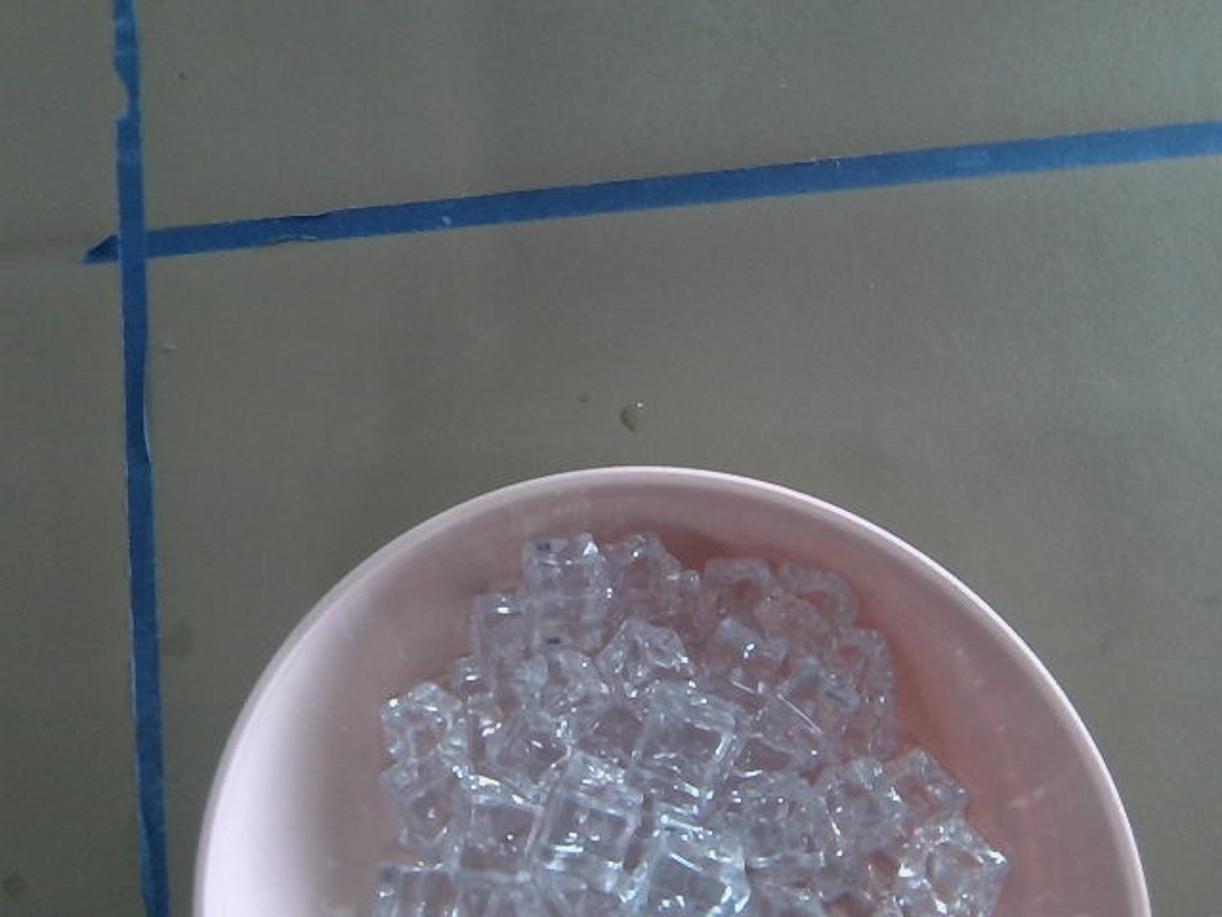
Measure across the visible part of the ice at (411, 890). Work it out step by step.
Actual span ~ 2.2 cm
Edge pixels: (379, 890), (455, 890)
Span in the image = 455 - 379 = 76 px
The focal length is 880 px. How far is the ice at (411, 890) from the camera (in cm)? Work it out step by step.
Depth = focal length * actual span / span in the image = 880 * 2.2 / 76 = 25.5 cm
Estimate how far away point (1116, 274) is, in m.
0.27
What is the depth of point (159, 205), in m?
0.31
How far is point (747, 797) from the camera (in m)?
0.24
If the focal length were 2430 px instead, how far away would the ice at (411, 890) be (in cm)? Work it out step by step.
Depth = focal length * actual span / span in the image = 2430 * 2.2 / 76 = 70.3 cm
